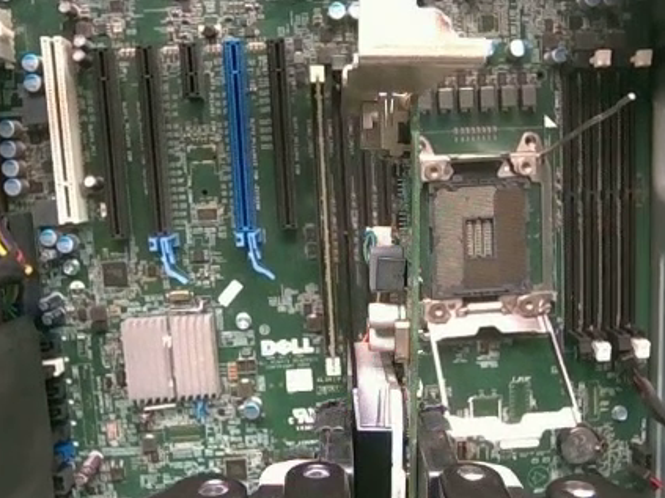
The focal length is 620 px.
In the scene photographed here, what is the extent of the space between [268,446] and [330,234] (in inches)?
4.52

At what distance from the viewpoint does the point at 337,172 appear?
303 millimetres

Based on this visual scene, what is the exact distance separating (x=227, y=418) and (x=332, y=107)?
6.50 inches

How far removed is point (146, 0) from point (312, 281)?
0.16m

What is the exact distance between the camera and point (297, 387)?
0.32 meters

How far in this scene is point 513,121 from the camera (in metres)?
0.31

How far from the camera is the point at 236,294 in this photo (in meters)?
0.31

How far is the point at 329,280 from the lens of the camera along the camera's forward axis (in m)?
0.28

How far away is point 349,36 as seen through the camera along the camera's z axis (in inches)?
11.79

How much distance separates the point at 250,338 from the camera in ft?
1.03

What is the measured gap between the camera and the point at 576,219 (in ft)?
1.02

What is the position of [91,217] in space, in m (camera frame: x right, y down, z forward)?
(-0.117, -0.015, 0.303)

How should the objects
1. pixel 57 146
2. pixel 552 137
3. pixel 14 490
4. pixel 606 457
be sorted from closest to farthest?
pixel 14 490
pixel 57 146
pixel 552 137
pixel 606 457

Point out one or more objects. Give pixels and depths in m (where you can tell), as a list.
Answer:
- flat green gpu [378, 382]
- green motherboard [208, 223]: 0.306 m

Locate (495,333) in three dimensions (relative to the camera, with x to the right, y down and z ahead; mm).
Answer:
(85, 44, 319)

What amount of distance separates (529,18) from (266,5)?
0.13 metres

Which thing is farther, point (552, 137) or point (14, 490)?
point (552, 137)

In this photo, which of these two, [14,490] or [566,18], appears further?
[566,18]
